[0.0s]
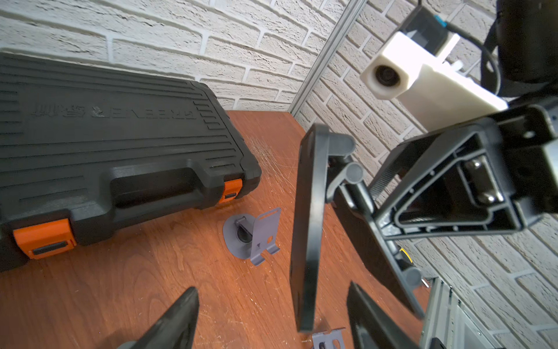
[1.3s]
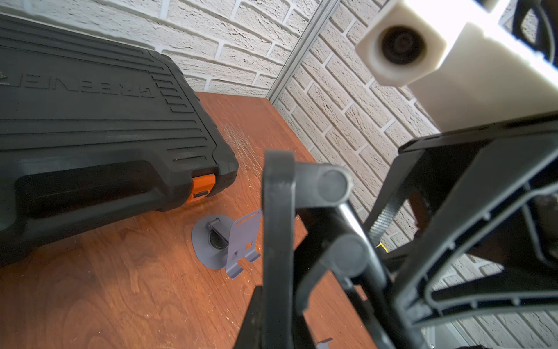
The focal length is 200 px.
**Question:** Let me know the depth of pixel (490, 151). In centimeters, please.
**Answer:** 8.6 cm.

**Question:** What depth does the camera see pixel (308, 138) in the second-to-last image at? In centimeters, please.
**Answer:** 12.3 cm.

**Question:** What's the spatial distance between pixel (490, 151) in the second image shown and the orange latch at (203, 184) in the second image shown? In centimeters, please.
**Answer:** 27.9 cm.

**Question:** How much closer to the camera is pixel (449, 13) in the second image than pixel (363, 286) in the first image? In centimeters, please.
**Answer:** 34.8 cm.

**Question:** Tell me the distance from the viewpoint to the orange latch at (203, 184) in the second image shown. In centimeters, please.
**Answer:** 28.3 cm.

